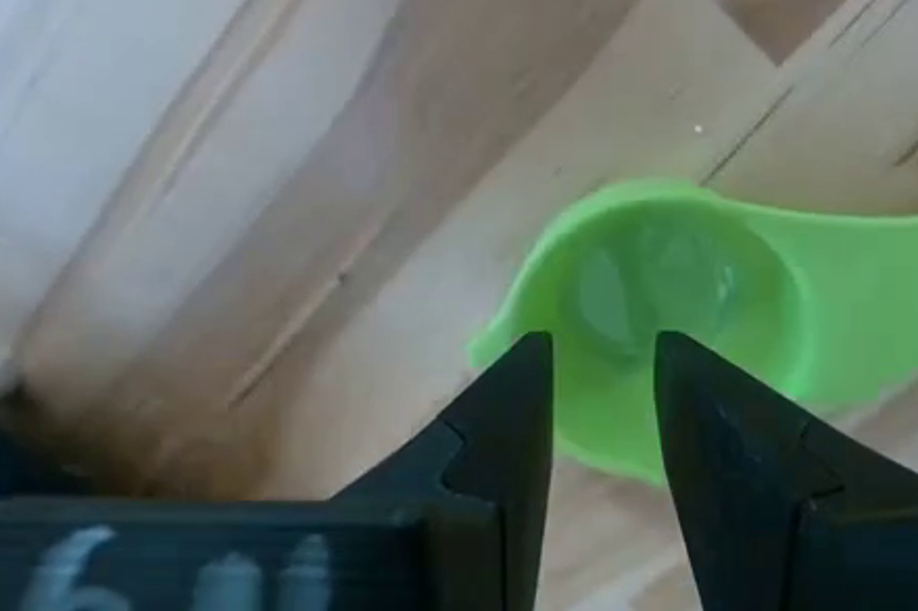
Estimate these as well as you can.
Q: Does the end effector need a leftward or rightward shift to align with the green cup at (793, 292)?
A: Right.
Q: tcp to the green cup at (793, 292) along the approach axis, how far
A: Approx. 35 mm.
